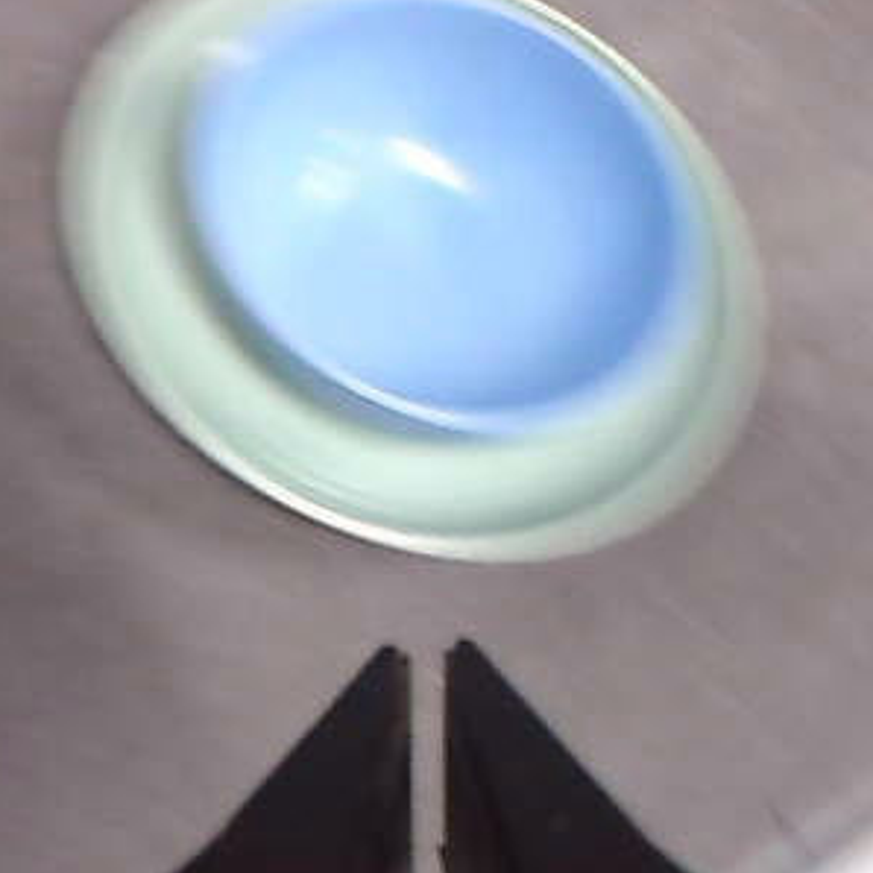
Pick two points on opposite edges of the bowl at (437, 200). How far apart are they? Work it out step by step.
Physical size ≈ 15.0 cm
Edge pixels: (190, 118), (685, 292)
Size in the image = √((685 - 190)² + (292 - 118)²) = 525 px
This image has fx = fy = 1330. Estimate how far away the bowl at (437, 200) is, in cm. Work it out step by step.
Depth = focal length · physical size / size in the image = 1330 · 15.0 / 525 = 38.0 cm
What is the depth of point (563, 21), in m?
0.465
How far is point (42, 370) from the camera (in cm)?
36.4
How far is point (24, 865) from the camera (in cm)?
30.8
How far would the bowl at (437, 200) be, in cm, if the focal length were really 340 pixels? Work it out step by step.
Depth = focal length · physical size / size in the image = 340 · 15.0 / 525 = 9.7 cm
